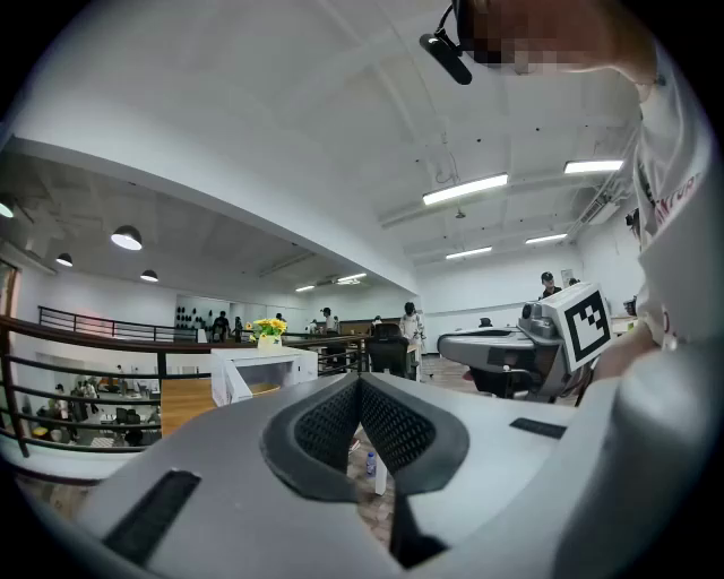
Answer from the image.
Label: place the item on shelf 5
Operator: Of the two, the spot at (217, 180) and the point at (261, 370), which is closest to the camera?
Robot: Closer: the point at (261, 370)
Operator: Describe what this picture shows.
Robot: A fisheye view past a grey gripper shows a large white room with railings, ceiling lights, yellow flowers and several people, with someone close to the camera on the right.
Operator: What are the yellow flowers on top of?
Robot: A white stand by the railing
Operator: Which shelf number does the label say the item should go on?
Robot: The label says the item should go on shelf 5.
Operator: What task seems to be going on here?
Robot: Handling or setting up gripper devices
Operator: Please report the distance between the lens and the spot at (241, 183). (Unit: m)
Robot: The camera is 1.23m from the spot at (241, 183).
